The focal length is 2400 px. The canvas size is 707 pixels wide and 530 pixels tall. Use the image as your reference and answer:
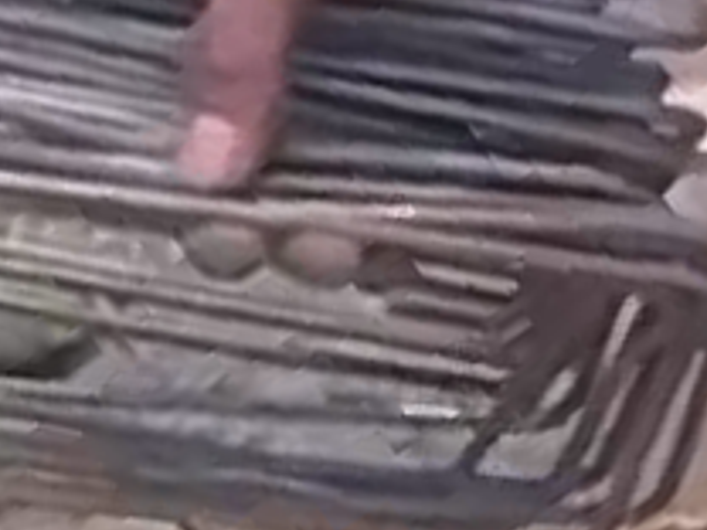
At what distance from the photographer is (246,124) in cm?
45.2

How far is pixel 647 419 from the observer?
52.9 cm

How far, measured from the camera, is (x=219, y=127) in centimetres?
45.9

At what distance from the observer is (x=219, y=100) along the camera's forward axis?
17.90 inches

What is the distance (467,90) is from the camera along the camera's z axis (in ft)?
1.615

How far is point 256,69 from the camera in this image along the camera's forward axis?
44.9cm

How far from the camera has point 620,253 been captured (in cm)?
47.4

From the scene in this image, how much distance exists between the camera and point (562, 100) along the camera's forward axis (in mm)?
496
